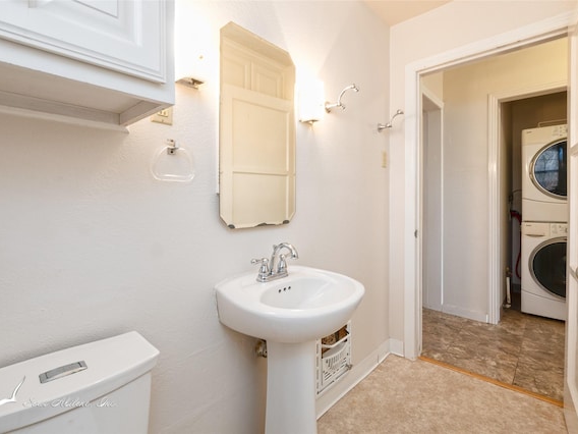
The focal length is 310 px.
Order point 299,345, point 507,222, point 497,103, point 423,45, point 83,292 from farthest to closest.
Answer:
point 507,222 → point 497,103 → point 423,45 → point 299,345 → point 83,292

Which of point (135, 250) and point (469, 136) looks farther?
point (469, 136)

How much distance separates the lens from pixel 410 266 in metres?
2.20

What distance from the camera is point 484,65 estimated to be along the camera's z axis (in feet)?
9.58

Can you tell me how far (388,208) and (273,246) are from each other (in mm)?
1220

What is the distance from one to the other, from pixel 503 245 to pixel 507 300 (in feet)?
2.03

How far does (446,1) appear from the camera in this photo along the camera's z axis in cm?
203

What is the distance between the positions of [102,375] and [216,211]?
627mm

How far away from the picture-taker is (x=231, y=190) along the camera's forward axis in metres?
1.20

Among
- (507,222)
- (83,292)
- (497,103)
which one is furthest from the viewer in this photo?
(507,222)

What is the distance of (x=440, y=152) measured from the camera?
10.2 ft

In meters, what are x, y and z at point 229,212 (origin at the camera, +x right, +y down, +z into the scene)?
(-0.23, -0.02, 1.19)

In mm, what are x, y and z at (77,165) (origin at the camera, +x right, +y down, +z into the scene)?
(-575, -140, 814)

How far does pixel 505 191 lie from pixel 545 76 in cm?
108

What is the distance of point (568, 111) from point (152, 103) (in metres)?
1.95

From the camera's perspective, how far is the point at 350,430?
1.55 meters

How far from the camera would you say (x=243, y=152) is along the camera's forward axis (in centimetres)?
126

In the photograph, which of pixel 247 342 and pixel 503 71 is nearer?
pixel 247 342

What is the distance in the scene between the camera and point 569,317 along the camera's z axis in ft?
5.22

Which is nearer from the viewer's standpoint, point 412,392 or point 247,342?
point 247,342

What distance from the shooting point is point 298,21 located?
1520mm

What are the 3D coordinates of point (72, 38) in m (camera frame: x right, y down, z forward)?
(-0.41, -0.34, 0.57)

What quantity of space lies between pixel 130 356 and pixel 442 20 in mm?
2519
